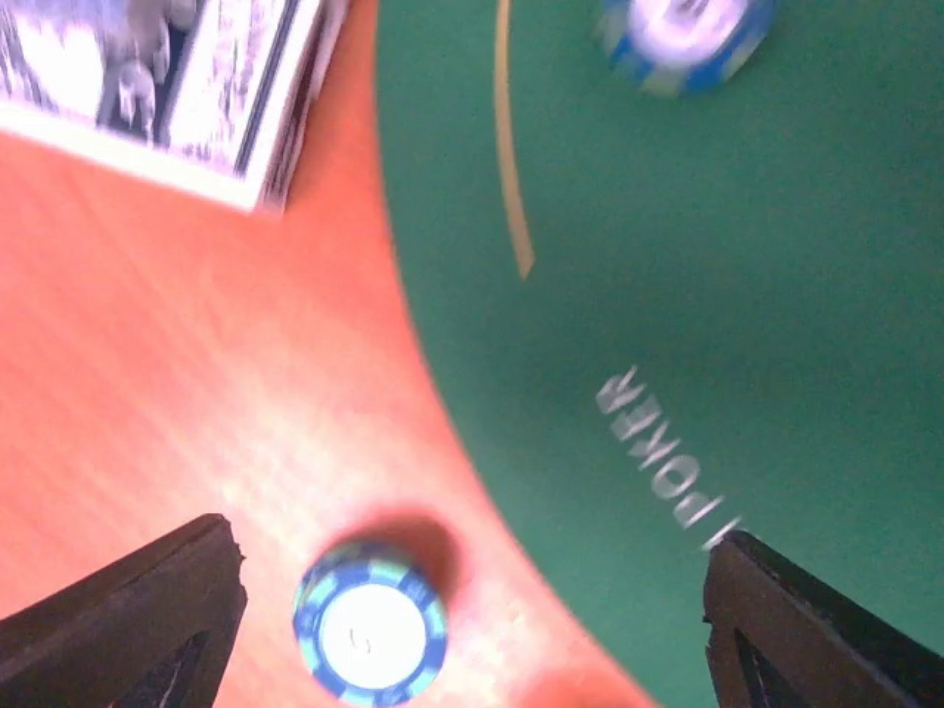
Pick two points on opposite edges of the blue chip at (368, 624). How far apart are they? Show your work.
Real size ≈ 4.0 cm
Edge pixels: (294, 624), (446, 624)
Apparent size = 446 - 294 = 152 px
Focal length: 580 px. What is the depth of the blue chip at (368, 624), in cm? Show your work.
Depth = focal length × real size / apparent size = 580 × 4.0 / 152 = 15.3 cm
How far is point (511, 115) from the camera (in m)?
0.160
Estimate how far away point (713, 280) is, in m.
0.158
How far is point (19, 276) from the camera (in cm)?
17.3
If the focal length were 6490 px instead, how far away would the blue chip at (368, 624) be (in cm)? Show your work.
Depth = focal length × real size / apparent size = 6490 × 4.0 / 152 = 170.8 cm
